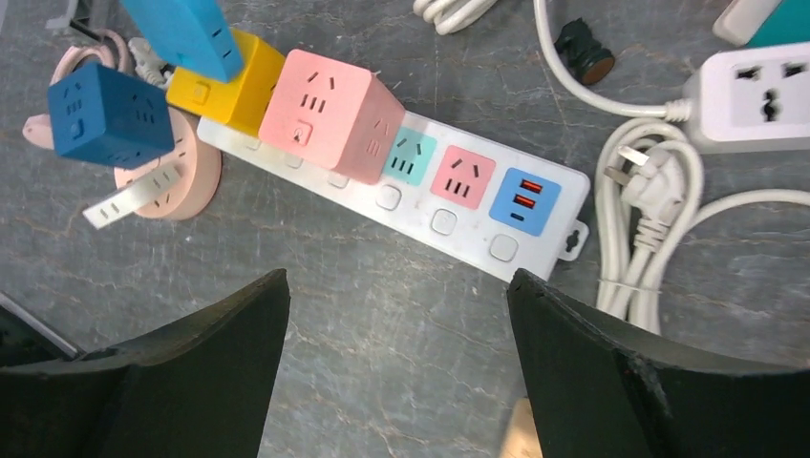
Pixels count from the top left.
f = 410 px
To swap the places of the socket strip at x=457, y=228 and the pink cube at x=335, y=114, which way in the image must the socket strip move, right or left? Format: JSON
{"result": "left"}
If the image were rotated 90 degrees counterclockwise, would the pink cube at x=335, y=114 be below or above the socket strip? Format: JSON
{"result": "below"}
